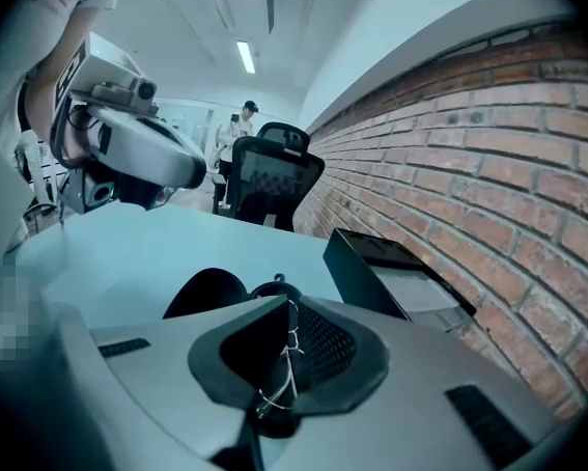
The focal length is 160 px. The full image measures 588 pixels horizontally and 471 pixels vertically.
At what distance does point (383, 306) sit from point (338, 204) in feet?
2.317

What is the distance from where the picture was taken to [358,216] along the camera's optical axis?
624 mm

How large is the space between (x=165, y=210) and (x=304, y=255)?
1.297ft

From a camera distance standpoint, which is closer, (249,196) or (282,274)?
(282,274)

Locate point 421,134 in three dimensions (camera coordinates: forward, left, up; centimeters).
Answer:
(33.1, -38.3, 29.5)

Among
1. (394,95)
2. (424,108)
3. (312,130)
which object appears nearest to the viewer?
(424,108)

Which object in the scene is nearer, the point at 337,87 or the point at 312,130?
the point at 337,87

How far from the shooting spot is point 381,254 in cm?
27.6

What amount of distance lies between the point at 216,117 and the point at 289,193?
4.603 m

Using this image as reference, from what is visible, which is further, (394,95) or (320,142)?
(320,142)

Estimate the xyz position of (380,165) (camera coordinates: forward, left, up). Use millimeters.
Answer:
(524, -335, 268)

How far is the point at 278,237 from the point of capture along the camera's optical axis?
411 millimetres

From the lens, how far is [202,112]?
3.368 m

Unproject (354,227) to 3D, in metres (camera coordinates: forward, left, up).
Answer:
(0.640, -0.256, 0.031)

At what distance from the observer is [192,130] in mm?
3570

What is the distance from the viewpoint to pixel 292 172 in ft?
2.577

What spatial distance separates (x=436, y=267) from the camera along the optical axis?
27.4 centimetres

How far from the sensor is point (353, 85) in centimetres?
55.1

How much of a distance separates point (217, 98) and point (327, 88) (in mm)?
4224

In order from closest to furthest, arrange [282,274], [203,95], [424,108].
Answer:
[282,274] → [424,108] → [203,95]

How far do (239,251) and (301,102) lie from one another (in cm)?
485.7

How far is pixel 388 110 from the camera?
0.480 meters

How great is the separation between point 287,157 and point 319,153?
87.4 centimetres
